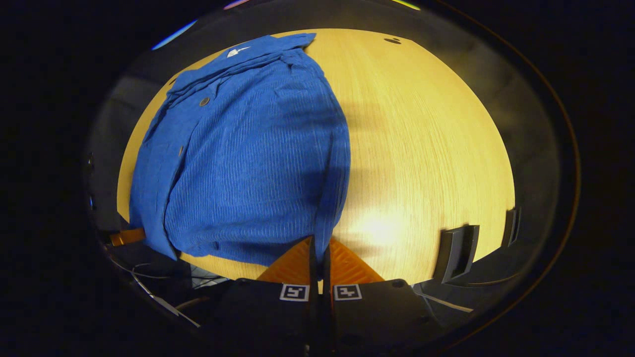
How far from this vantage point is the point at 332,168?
0.136m

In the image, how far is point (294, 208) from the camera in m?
0.130

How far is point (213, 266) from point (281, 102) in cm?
23.3

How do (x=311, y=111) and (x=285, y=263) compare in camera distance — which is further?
(x=311, y=111)

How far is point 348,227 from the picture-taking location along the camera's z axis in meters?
0.131

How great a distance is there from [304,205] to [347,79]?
0.197 m

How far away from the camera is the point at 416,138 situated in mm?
146

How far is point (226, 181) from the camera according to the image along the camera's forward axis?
138 millimetres

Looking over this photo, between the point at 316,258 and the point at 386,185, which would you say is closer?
the point at 316,258

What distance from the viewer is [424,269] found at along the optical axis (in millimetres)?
112

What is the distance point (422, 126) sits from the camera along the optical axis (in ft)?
0.490

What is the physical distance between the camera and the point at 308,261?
99mm

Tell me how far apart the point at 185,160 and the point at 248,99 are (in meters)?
0.119

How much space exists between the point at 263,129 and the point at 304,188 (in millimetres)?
84

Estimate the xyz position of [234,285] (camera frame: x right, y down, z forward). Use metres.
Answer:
(-0.046, 0.064, 0.060)

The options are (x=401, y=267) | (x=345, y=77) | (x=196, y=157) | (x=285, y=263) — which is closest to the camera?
(x=285, y=263)

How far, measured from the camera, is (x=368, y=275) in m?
0.080

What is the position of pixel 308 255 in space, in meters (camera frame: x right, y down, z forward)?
(-0.007, 0.061, 0.105)

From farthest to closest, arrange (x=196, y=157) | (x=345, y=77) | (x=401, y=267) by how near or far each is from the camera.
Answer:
(x=345, y=77) → (x=196, y=157) → (x=401, y=267)

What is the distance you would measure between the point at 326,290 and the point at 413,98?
254mm

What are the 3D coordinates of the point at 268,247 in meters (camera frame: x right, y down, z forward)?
(-0.044, 0.066, 0.126)
